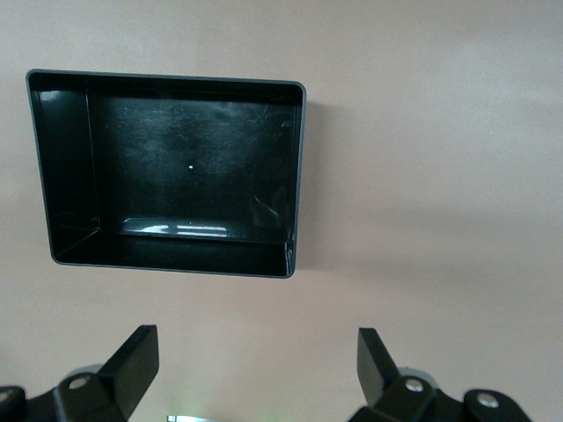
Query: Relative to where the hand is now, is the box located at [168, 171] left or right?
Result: Left
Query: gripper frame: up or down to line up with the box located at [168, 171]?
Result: Up
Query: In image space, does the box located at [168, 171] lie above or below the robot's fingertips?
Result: Above
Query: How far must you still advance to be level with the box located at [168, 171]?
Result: 365 mm
